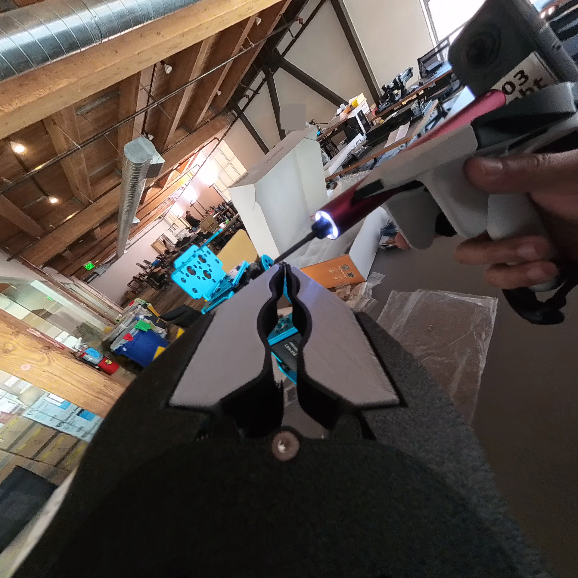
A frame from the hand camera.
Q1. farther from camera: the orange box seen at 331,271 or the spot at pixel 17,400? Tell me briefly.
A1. The spot at pixel 17,400, by depth.

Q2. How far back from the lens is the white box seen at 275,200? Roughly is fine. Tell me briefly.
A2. I'd say 69 cm.

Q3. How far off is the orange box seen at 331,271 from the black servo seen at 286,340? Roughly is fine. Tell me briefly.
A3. That's roughly 40 cm.

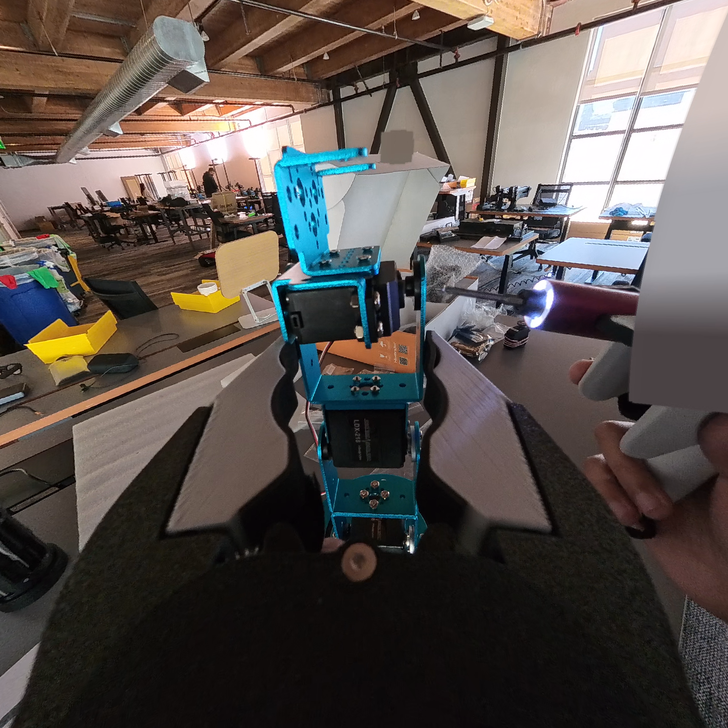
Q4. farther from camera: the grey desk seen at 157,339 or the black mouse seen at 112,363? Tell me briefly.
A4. The grey desk, by depth.

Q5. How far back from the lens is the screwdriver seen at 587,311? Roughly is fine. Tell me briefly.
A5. I'd say 12 cm.

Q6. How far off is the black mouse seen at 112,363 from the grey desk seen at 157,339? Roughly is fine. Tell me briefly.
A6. That's roughly 28 cm.

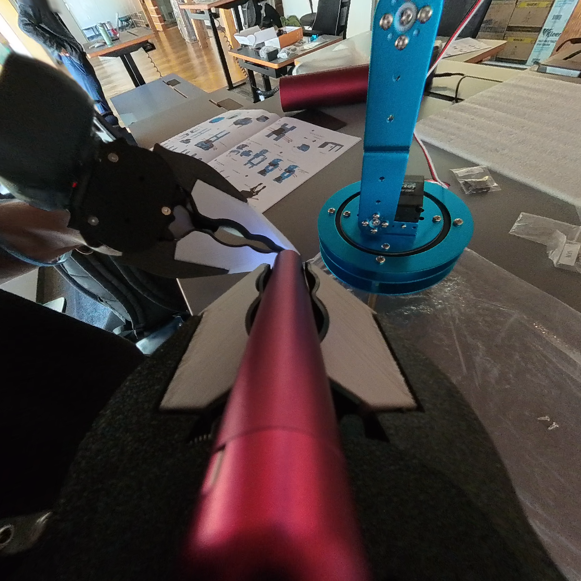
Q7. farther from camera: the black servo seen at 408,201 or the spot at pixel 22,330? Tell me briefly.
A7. The spot at pixel 22,330, by depth.

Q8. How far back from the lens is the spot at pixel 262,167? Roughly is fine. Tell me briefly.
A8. I'd say 43 cm.

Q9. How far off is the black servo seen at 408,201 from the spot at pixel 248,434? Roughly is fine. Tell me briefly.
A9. That's roughly 18 cm.

